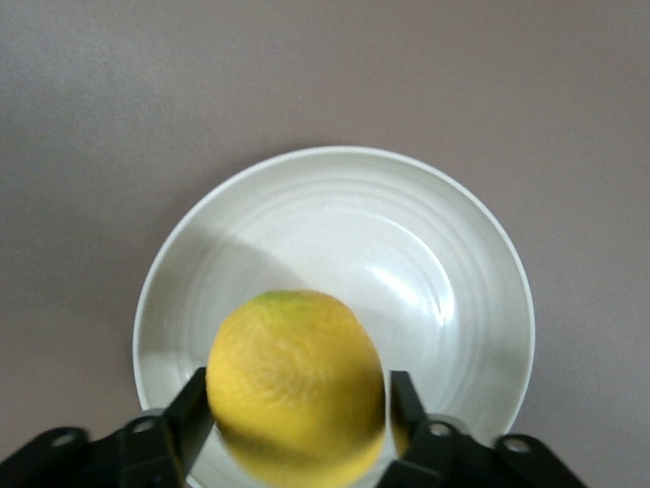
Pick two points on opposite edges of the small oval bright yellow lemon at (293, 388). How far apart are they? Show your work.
Real size ≈ 6.0 cm
Endpoints: (206, 388), (383, 388)
Size in pixels = 383 - 206 = 177 px
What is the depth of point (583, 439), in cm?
24.2
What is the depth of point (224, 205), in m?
0.183
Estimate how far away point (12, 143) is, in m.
0.188
